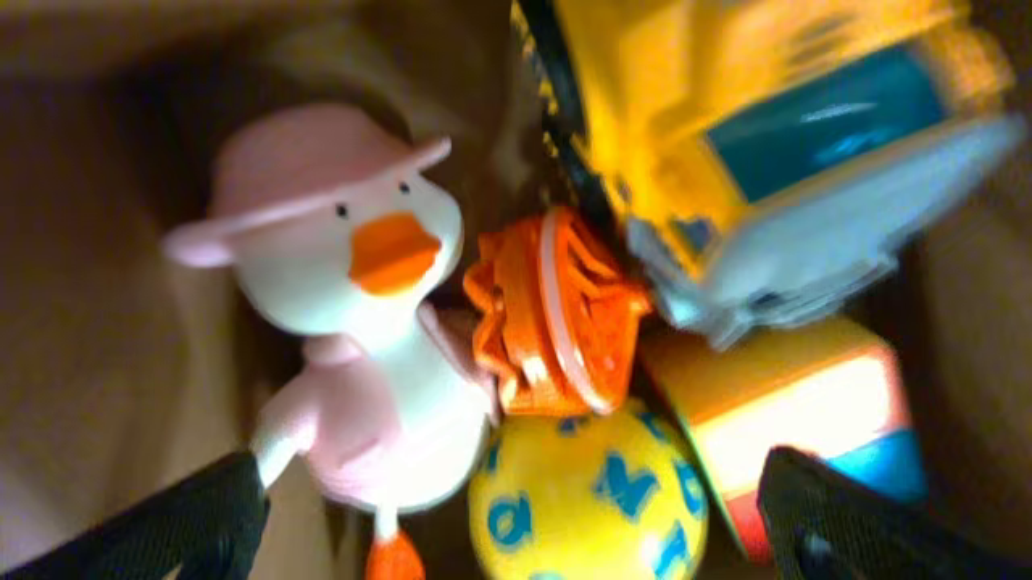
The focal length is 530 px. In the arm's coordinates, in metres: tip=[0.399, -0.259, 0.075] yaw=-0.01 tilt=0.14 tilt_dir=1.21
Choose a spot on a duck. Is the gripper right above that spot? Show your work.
Duck: at (331, 226)
Where the gripper would land: (509, 396)
Error right in the image ≈ -0.035 m
Error up in the image ≈ 0.041 m
Image right, in the arm's axes = (cos(yaw), sin(yaw)) = (cos(-0.01), sin(-0.01)) = (1.000, -0.010)
Image up, in the arm's axes = (-sin(yaw), cos(yaw)) = (0.010, 1.000)
Move = error right × image right + error up × image up = -0.035 × (1.000, -0.010) + 0.041 × (0.010, 1.000) = (-0.035, 0.041) m
New position = tip + move = (0.399, -0.259) + (-0.035, 0.041) = (0.364, -0.218) m
Distance to move = √((-0.035)² + 0.041²) = 0.054 m
Lined up (within 0.02 m)? 0.054 ≥ 0.02, so no
